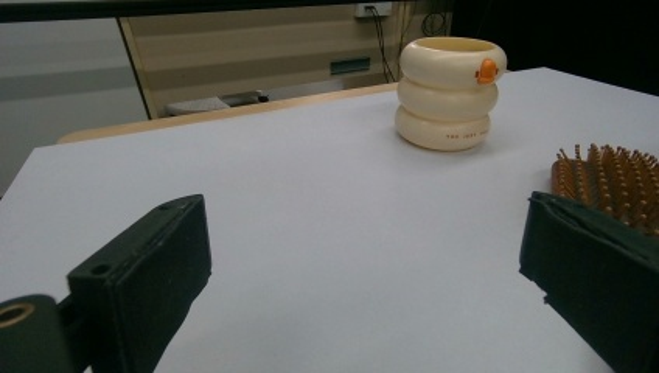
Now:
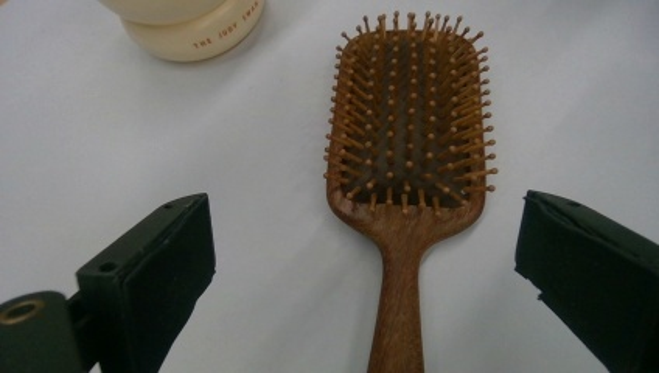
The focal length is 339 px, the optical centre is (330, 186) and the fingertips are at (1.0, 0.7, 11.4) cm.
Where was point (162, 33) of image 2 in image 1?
[419, 122]
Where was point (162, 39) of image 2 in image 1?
[417, 125]
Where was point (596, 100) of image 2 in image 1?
out of view
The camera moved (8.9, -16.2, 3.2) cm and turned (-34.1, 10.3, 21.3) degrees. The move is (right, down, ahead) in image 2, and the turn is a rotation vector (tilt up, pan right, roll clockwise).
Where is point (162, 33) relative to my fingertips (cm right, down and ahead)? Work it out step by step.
Match in image 1: (419, 122)
Lens distortion: small
Without the rotation = (419, 122) rotated by (34.1, -10.3, -21.3) degrees = (291, -171)
Disparity in y = -171 - 33 = -204 px
Pixels from centre = -171 - 186 = -357 px
Depth = (focal length * move down - pixels from centre * move ahead) / disparity = (339 * (-16.2) - (-357) * 3.2) / (-204) = (-5491.8 - (-1142.4)) / (-204) = -4349.4 / (-204) = 21.3 cm
Right of the camera ≈ -10.7 cm
Down from the camera ≈ -9.7 cm
From the fingertips = (right, down, depth) - fingertips = (-10.7, -9.7, 21.3) - (1.0, 0.7, 11.4) = (-11.7, -10.4, 9.9) cm
Between the fingers? no
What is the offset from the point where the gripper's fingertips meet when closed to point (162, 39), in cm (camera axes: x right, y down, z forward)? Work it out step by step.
Match in image 1: (417, 125)
Lens distortion: small
Without the rotation = (417, 125) rotated by (34.1, -10.3, -21.3) degrees = (290, -164)
Disparity in y = -164 - 39 = -203 px
Pixels from centre = -164 - 186 = -350 px
Depth = (focal length * move down - pixels from centre * move ahead) / disparity = (339 * (-16.2) - (-350) * 3.2) / (-203) = (-5491.8 - (-1120)) / (-203) = -4371.8 / (-203) = 21.5 cm
Right of the camera ≈ -10.8 cm
Down from the camera ≈ -9.4 cm
From the fingertips = (right, down, depth) - fingertips = (-10.8, -9.4, 21.5) - (1.0, 0.7, 11.4) = (-11.8, -10.1, 10.1) cm
Between the fingers? no
